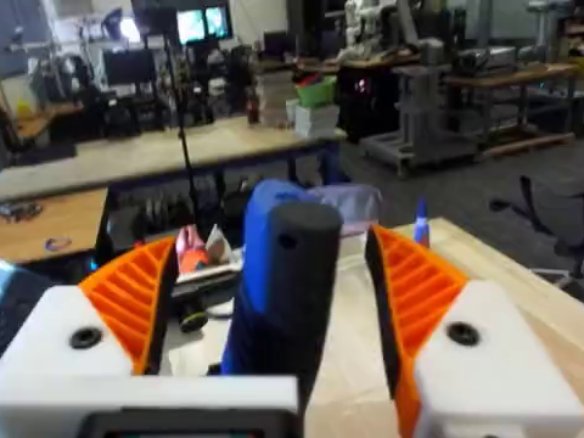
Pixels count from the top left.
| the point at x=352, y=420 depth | 0.58 m |
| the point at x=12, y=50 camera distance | 4.26 m |
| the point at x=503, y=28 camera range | 5.13 m |
